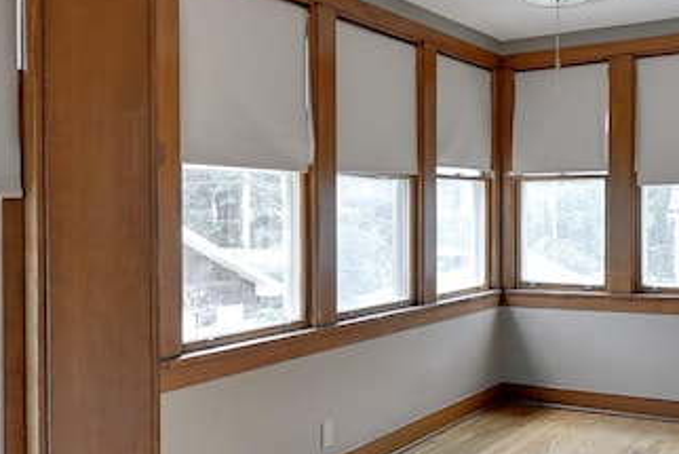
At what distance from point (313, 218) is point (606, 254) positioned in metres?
2.28

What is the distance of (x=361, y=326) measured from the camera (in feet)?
13.1

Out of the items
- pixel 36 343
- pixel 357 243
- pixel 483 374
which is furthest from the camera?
pixel 483 374

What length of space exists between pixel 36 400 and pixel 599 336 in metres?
4.22

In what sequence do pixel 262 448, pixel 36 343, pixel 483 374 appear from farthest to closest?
pixel 483 374 → pixel 262 448 → pixel 36 343

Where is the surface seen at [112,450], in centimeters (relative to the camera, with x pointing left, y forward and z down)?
(40, 140, 40)

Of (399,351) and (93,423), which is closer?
(93,423)

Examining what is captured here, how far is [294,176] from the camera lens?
3716 mm

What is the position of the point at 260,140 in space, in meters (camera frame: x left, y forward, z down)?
(0.35, 3.44, -0.40)

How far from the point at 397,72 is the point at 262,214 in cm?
133

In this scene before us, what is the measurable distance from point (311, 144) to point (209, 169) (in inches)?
22.7

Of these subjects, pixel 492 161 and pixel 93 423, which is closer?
pixel 93 423

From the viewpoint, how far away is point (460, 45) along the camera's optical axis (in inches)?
190

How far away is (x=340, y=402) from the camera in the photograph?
12.7 feet

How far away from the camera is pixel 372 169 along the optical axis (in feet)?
13.5

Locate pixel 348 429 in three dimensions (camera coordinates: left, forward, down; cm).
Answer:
(-6, 393, 108)

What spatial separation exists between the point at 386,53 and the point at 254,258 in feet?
4.96

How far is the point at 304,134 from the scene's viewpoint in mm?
3665

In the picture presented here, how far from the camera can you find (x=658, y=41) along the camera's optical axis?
451cm

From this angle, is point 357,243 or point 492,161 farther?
point 492,161

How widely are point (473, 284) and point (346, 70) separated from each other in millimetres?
1989

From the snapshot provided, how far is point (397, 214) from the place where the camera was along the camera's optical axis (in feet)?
14.7

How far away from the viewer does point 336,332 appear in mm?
3834
